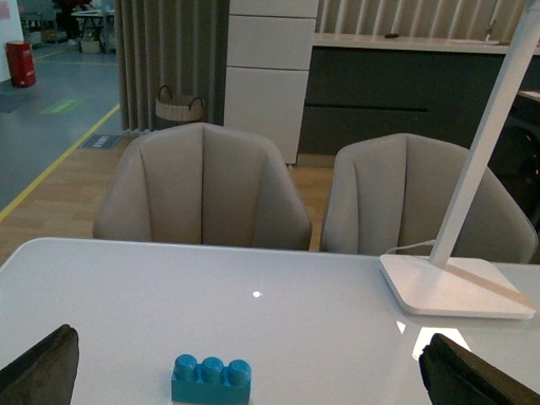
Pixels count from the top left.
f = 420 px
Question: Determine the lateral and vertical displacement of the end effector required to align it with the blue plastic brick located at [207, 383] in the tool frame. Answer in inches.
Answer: 0.5 inches left and 12.2 inches down

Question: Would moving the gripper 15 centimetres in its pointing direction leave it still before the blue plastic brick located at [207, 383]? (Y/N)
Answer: Y

